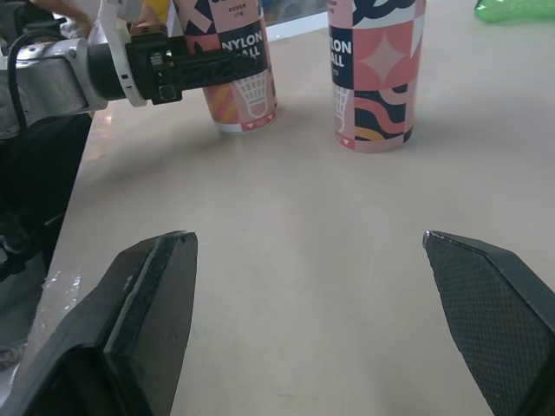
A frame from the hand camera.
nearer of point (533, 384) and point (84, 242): point (533, 384)
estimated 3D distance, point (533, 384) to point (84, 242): 26.6 cm
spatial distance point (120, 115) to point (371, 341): 40.8 cm
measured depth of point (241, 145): 31.0 cm
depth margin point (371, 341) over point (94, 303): 8.8 cm
